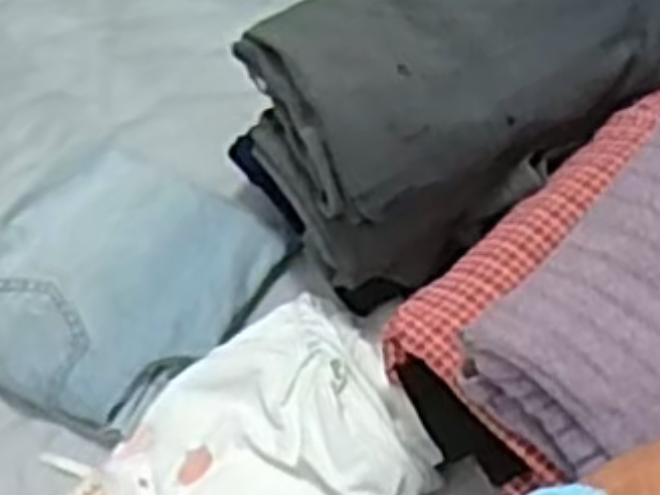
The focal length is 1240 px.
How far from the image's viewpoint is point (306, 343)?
0.796m

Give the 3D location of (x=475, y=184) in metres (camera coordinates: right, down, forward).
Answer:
(0.096, -0.041, 0.804)

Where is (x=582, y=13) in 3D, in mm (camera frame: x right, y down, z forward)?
(166, -154, 794)

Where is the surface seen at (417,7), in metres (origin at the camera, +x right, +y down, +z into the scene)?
(0.058, -0.160, 0.812)

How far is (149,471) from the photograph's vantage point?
2.651 ft

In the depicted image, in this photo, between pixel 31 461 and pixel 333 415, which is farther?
pixel 31 461

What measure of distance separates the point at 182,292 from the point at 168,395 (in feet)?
0.227

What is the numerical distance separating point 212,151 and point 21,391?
0.220 m

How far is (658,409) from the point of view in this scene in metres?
0.629

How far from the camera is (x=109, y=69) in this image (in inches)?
39.98

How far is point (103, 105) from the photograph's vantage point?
3.252 feet

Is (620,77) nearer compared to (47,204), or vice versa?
(620,77)

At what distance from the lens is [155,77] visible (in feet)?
3.278

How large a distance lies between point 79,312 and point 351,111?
0.247 meters

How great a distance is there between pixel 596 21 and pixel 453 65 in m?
0.102

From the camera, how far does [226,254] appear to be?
0.868 m

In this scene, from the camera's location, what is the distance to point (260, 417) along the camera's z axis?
0.786m

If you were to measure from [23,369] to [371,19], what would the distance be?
32.8cm

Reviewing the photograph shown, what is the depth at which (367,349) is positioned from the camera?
0.805 meters

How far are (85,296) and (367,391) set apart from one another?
212 mm
